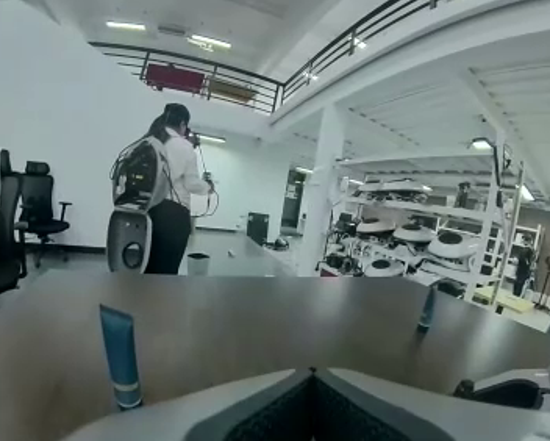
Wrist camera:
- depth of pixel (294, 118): 155.5 in.
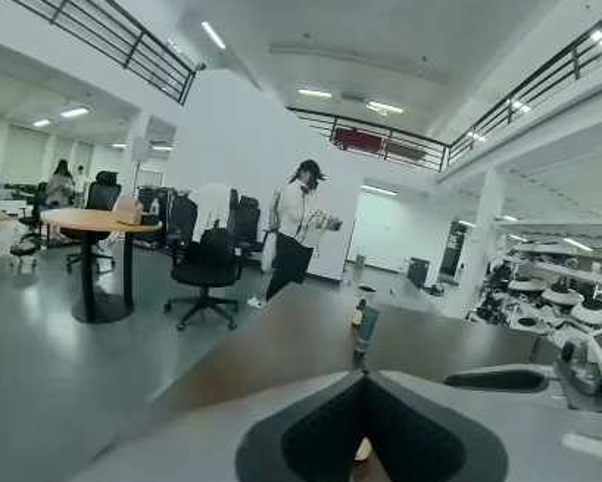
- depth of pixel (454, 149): 175.9 in.
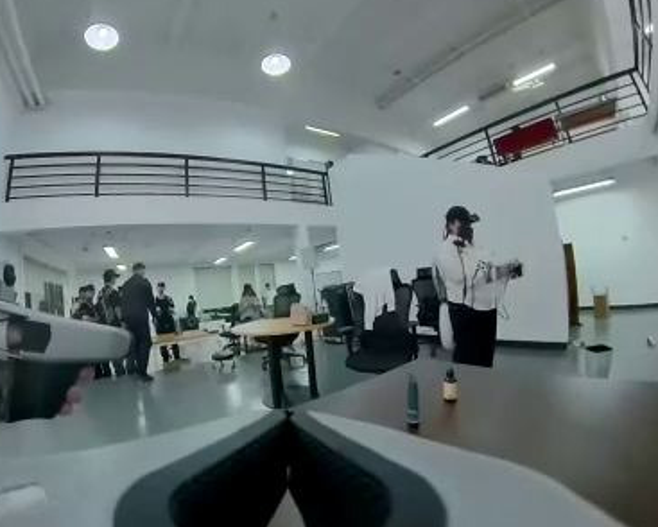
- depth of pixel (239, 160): 186.1 in.
